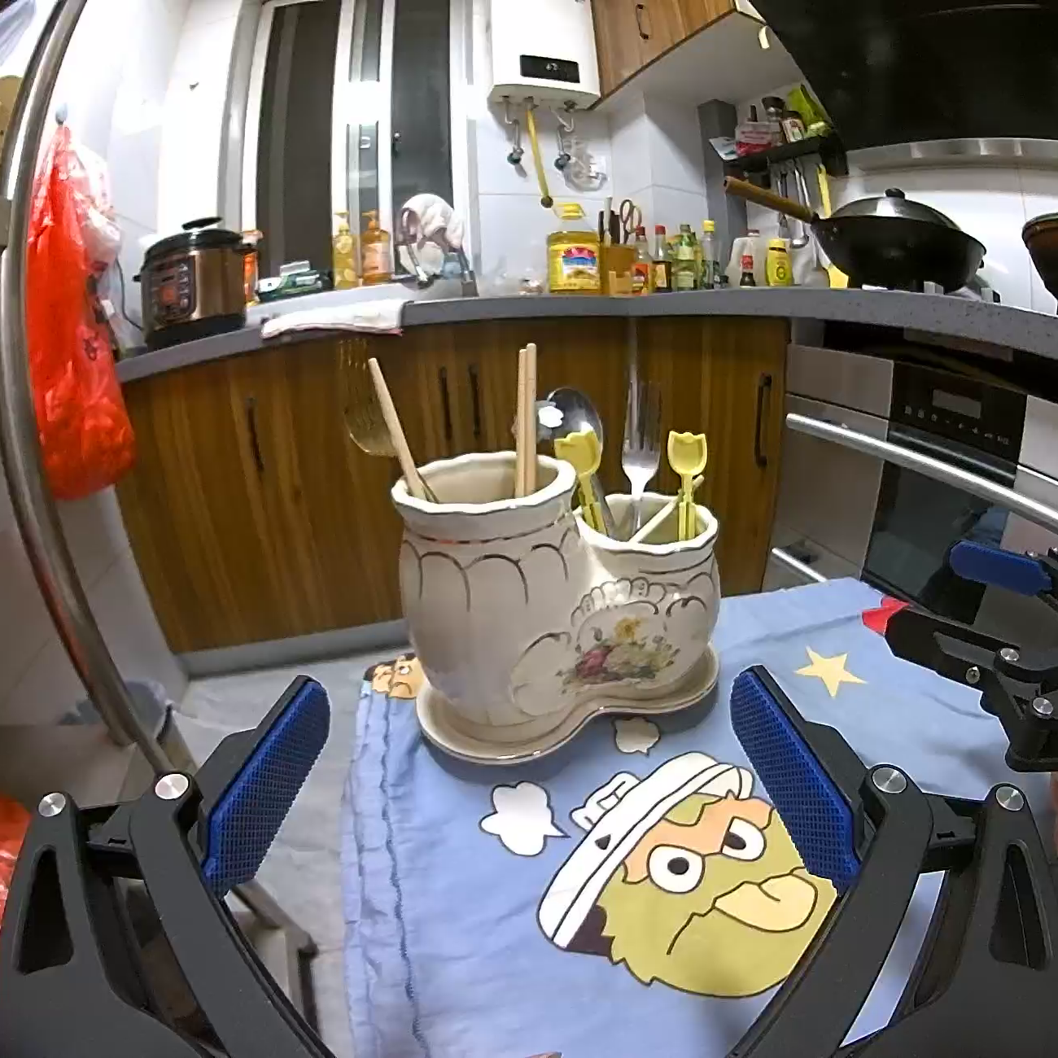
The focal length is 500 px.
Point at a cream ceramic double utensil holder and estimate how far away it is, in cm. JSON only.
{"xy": [542, 622], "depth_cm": 21.4}
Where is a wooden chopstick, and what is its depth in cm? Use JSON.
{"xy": [379, 383], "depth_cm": 23.1}
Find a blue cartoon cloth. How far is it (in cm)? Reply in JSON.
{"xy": [619, 894], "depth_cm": 18.0}
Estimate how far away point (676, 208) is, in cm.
125.5
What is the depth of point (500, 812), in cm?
22.8
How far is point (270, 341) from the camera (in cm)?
81.5
